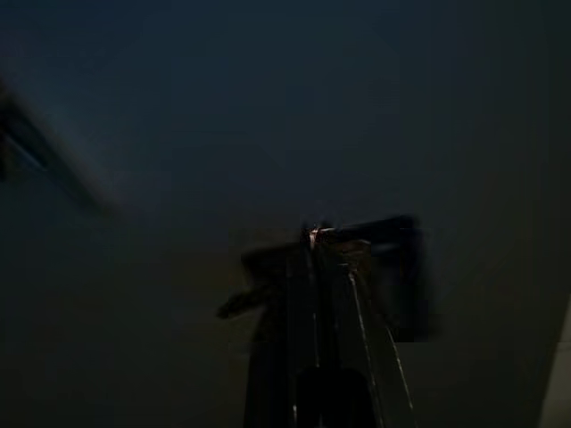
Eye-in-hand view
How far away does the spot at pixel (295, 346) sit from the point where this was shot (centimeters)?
7.2 centimeters or so.
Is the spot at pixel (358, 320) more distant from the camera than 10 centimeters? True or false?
False
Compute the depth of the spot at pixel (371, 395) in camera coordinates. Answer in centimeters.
The spot at pixel (371, 395) sits about 6.4 centimeters away.
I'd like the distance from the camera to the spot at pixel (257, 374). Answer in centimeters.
The depth is 7.1 centimeters.
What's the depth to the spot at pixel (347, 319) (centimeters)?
Its depth is about 7.5 centimeters.
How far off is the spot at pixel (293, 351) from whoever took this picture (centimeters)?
7.1 centimeters from the camera.
